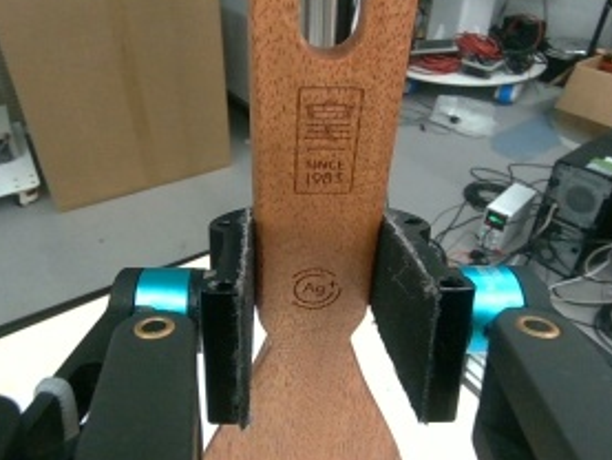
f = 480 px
Checking: how far is the wooden spatula near (328,242) from my camera right now? Give it in metres.
0.09 m
Estimate the camera's range to the spot at (133,235). Give it in metres.
1.65 m
Which is farther away in this picture, the spot at (268,432) or the spot at (535,14)?
the spot at (535,14)
Report the depth value at the spot at (87,89). Give it in metres.
1.57 m
